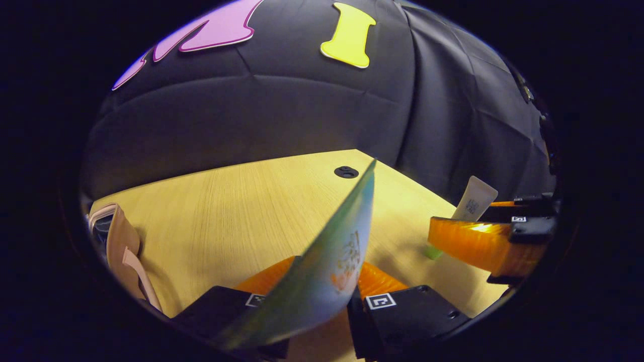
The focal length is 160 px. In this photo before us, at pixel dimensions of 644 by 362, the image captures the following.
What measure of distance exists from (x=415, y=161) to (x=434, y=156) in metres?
0.09

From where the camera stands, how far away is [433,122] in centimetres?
44.0

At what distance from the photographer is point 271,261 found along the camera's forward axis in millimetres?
147

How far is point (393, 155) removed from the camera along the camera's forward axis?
564 mm

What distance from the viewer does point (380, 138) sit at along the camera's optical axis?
1.596 ft

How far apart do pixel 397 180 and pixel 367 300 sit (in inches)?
12.70

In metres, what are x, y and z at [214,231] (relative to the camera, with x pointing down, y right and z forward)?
(0.071, -0.140, 0.169)

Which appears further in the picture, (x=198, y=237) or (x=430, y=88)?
(x=430, y=88)

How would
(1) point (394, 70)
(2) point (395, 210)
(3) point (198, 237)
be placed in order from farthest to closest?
1. (1) point (394, 70)
2. (2) point (395, 210)
3. (3) point (198, 237)

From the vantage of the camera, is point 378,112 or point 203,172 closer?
point 203,172

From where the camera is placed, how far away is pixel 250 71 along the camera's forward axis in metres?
0.20

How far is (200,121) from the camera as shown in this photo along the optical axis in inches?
8.78

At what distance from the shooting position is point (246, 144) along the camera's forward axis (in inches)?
11.91

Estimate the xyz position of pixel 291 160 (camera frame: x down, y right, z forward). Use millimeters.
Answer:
(-64, -72, 375)

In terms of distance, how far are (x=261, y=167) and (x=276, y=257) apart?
0.790 ft

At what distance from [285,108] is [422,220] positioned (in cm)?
34.7

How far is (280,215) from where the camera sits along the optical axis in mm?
215
